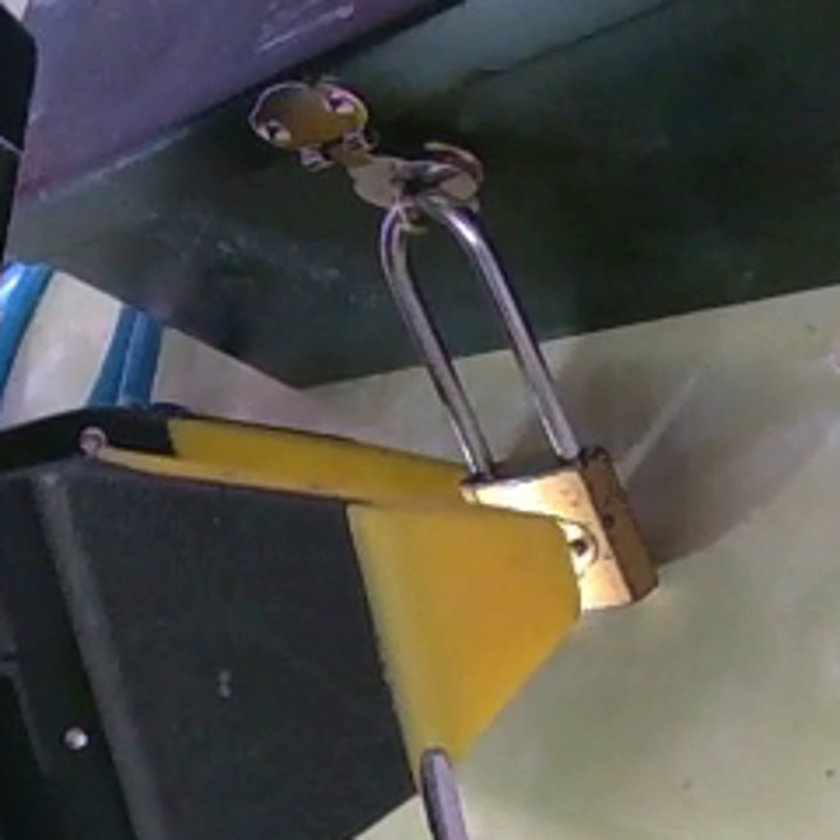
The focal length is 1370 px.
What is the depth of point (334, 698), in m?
0.16
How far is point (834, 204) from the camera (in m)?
0.20
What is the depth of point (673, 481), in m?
0.24
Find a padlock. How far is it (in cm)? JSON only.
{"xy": [628, 575], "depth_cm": 22.4}
